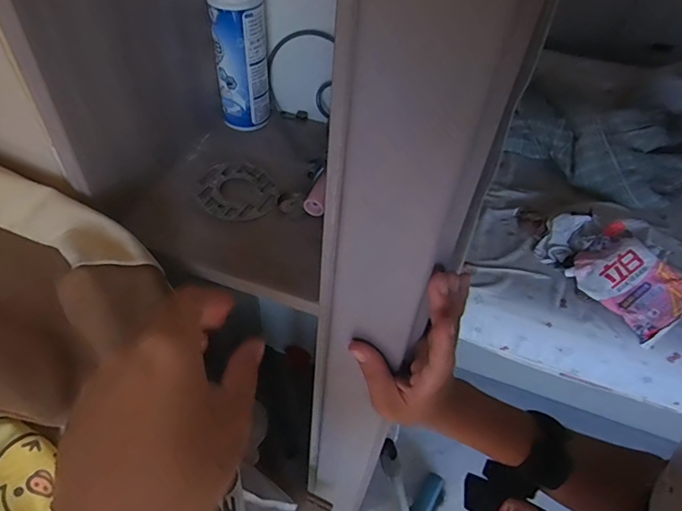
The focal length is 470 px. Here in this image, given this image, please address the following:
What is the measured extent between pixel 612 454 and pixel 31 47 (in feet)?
1.711

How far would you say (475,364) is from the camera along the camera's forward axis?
1.427 m

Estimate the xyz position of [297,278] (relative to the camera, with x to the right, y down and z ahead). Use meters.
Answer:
(-0.034, 0.018, 0.360)

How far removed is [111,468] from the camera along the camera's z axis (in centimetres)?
16.4

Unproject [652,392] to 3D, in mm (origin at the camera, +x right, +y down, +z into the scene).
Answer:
(809, 358, 1247)

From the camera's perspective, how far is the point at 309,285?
356 millimetres

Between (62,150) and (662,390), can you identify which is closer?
(62,150)

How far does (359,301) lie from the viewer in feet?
1.023

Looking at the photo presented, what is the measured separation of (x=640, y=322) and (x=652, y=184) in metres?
0.532

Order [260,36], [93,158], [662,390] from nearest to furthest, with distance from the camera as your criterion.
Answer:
1. [93,158]
2. [260,36]
3. [662,390]

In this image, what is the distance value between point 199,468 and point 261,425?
1.555 feet

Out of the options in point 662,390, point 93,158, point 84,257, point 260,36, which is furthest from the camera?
point 662,390

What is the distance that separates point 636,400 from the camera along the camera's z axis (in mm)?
1290

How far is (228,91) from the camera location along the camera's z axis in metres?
0.459

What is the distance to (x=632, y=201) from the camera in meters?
1.463

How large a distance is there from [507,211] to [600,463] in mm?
1180

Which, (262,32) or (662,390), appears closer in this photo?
(262,32)

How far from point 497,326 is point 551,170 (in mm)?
620

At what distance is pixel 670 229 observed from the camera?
142.1 centimetres

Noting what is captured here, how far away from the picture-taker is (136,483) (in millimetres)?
161

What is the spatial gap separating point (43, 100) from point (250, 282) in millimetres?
182

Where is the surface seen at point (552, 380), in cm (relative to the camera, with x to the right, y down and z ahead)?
(60.9, 36.2, 137.3)

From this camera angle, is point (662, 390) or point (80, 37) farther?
point (662, 390)
